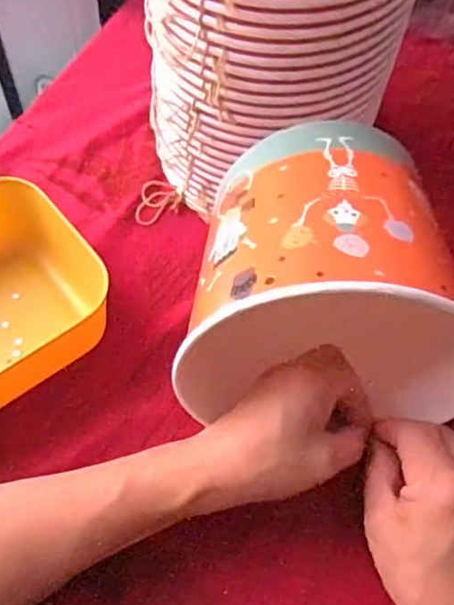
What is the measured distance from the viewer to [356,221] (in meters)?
0.295

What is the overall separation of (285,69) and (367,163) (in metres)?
0.108

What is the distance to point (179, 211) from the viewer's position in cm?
48.7

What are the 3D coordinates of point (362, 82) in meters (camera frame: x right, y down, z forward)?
(0.090, -0.143, 0.444)

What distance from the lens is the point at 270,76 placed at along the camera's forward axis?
40.1cm

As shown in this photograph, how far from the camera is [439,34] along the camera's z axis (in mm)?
620

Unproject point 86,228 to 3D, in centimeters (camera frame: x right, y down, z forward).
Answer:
(-11.5, -5.5, 47.3)

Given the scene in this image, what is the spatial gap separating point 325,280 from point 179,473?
125 mm

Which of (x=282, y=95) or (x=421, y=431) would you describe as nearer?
(x=421, y=431)

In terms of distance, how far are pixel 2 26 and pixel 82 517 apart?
2.307ft

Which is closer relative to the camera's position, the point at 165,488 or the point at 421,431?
the point at 165,488

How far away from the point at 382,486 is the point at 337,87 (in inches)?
10.65

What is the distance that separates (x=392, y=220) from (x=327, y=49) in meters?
0.160

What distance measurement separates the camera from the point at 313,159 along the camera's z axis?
1.085ft

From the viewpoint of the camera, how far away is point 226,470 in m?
0.297

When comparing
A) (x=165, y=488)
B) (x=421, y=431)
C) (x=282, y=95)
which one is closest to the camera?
(x=165, y=488)

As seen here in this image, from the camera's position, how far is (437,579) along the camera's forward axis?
28.5 centimetres

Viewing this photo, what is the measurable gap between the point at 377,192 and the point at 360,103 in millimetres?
165

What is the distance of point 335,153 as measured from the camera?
0.333 metres

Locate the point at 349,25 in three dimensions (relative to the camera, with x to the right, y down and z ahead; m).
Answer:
(0.072, -0.162, 0.403)

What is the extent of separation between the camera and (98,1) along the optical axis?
0.644 m

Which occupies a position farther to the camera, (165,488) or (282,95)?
(282,95)

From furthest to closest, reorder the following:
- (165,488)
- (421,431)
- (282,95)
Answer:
(282,95) > (421,431) > (165,488)
